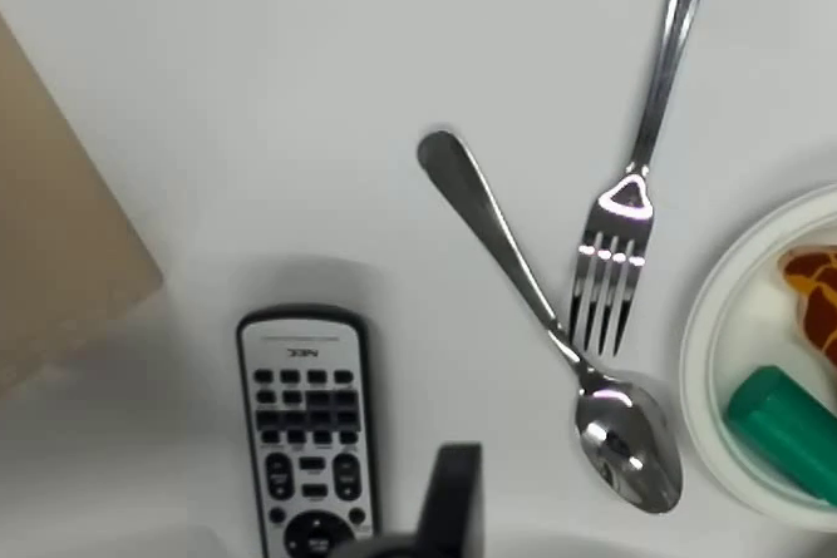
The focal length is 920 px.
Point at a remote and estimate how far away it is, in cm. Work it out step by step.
Pixel: (310, 453)
Edge pixels: (251, 453), (369, 440)
Span in the image = √((369 - 251)² + (453 - 440)²) = 119 px
True span ≈ 4.9 cm
Distance = focal length × true span / span in the image = 920 × 4.9 / 119 = 37.9 cm
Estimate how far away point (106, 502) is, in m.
0.405
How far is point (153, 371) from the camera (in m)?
0.384
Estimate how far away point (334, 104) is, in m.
0.346
